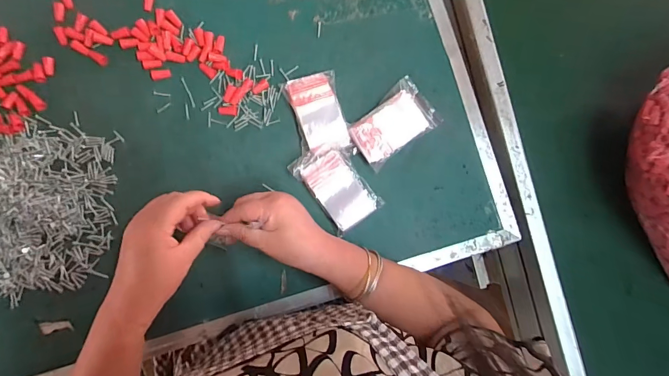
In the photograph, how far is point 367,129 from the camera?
48.5cm

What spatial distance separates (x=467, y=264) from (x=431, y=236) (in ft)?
0.575

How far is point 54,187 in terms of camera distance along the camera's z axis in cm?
47.2

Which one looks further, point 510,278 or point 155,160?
point 510,278

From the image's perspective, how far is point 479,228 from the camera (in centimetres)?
50.8

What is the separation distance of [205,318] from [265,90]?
11.69 inches

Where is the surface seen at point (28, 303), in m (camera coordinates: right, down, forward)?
(-0.365, 0.138, 0.460)

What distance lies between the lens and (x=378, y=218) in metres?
0.493

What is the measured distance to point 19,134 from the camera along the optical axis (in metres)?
0.475

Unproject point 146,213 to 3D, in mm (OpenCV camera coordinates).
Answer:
(-180, 24, 371)

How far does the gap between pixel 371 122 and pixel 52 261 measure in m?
0.424

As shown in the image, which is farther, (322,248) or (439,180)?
(439,180)

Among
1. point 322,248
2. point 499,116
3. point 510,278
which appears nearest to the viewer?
point 322,248

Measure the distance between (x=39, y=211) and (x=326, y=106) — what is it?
372 mm

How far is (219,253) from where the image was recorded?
0.482 m

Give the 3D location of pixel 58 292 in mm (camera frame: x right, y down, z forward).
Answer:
(-331, 125, 463)

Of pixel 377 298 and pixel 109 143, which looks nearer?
pixel 377 298

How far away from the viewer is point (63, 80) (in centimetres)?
49.0

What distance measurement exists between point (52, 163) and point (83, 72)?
12.1 cm

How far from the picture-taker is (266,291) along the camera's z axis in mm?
484

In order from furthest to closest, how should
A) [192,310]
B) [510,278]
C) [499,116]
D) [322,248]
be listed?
[510,278], [499,116], [192,310], [322,248]

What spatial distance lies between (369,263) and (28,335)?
16.27 inches

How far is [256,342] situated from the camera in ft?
1.224
